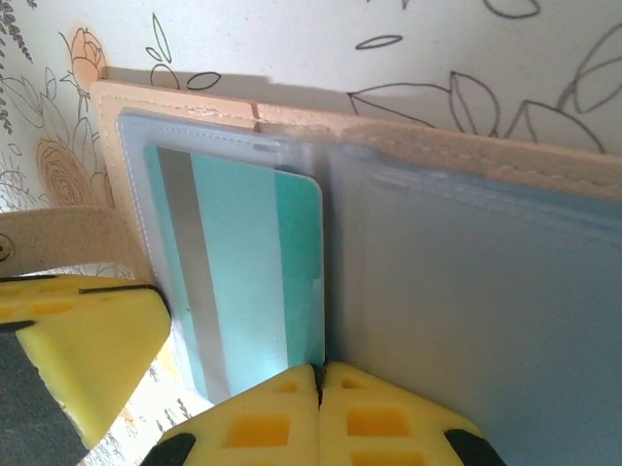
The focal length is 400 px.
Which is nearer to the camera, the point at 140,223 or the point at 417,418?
the point at 417,418

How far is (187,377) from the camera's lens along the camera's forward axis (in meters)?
0.145

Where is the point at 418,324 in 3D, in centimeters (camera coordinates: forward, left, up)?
(7.5, -2.0, -1.7)

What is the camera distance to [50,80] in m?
0.124

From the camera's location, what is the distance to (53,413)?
9.4 centimetres

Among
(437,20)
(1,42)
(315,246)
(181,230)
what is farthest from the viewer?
(1,42)

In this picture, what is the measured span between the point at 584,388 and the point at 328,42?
2.70 inches

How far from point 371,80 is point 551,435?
0.219ft

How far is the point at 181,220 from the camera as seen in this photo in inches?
4.08

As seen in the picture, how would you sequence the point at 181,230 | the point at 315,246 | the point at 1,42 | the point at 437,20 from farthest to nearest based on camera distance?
the point at 1,42 → the point at 181,230 → the point at 315,246 → the point at 437,20

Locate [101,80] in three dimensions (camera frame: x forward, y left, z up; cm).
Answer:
(10.8, 5.7, 4.1)

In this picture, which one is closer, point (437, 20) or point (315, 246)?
point (437, 20)

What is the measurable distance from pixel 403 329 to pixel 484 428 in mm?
23

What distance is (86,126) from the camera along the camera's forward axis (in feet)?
0.400

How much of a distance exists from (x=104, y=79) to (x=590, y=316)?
0.121 metres

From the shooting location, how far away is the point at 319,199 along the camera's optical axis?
7.5 cm

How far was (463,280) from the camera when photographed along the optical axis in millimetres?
66

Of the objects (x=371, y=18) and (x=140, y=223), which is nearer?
(x=371, y=18)

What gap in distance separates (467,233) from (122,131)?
3.53 inches

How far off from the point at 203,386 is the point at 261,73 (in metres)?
0.107

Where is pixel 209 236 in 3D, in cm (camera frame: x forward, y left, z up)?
(9.9, 2.5, -0.1)

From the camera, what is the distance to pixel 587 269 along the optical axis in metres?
0.055

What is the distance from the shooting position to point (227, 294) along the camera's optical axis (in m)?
0.104
